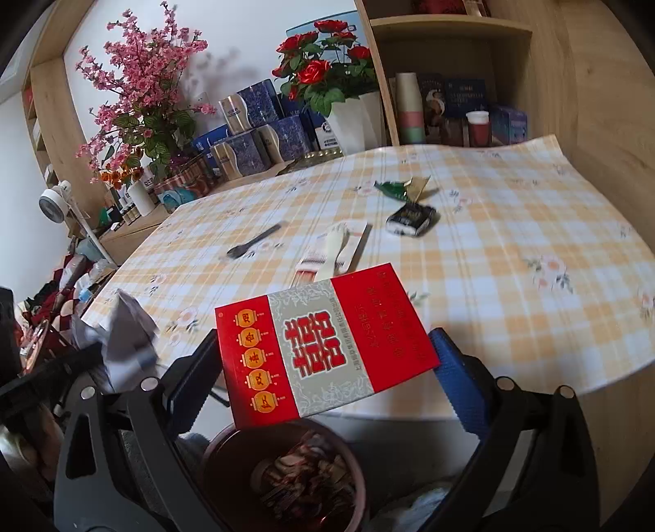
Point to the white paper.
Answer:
[122,322]

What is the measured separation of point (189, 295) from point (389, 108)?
0.57m

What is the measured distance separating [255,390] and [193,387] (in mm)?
24

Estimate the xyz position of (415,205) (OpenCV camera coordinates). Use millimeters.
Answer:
(125, -82, 339)

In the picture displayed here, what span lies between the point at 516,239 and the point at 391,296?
0.847 feet

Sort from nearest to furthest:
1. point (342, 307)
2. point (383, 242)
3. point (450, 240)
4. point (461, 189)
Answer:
point (342, 307) → point (450, 240) → point (383, 242) → point (461, 189)

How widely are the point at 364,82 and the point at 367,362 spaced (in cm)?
62.3

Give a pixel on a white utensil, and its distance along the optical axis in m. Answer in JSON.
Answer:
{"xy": [336, 250], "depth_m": 0.308}

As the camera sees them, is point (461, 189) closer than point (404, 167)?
Yes

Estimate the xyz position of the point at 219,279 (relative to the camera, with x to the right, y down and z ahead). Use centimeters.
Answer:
(-16.5, 2.6, 35.8)

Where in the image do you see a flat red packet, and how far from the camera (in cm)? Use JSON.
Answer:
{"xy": [324, 339], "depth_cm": 9.7}

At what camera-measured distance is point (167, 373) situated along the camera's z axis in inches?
2.75

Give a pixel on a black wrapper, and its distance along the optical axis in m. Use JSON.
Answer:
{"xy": [410, 217], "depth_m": 0.317}

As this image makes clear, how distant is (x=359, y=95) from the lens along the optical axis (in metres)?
0.50

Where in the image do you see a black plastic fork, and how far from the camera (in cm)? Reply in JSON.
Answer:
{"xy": [256, 241], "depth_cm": 40.9}

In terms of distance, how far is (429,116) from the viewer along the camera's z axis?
0.64 metres

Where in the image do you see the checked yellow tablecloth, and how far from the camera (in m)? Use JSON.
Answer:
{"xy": [512, 246], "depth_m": 0.247}

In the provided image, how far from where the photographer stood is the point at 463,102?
622mm

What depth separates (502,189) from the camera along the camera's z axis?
1.133 feet

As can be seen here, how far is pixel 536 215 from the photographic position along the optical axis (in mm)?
273

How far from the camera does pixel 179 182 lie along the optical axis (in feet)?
2.59

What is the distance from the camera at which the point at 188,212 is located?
685 millimetres

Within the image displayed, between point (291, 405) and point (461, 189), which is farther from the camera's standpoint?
point (461, 189)
